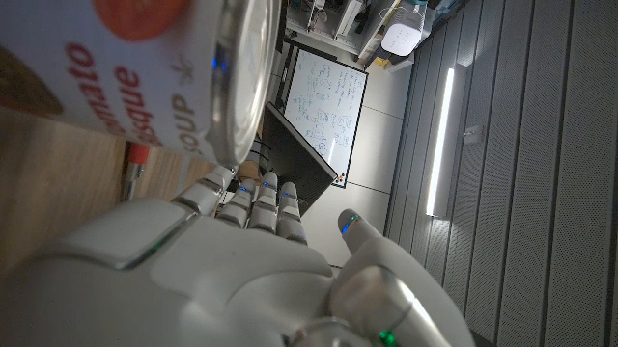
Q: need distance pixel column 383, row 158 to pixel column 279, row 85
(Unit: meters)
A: Roughly 1.412 m in a straight line.
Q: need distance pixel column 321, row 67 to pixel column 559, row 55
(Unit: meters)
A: Roughly 1.670 m in a straight line.
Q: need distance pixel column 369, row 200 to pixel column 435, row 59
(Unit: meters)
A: Roughly 1.563 m in a straight line.
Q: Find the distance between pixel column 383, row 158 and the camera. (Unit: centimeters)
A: Maybe 254.0 cm.
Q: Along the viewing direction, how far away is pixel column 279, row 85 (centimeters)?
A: Estimated at 211.6 cm.
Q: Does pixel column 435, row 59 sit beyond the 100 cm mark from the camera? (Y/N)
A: Y
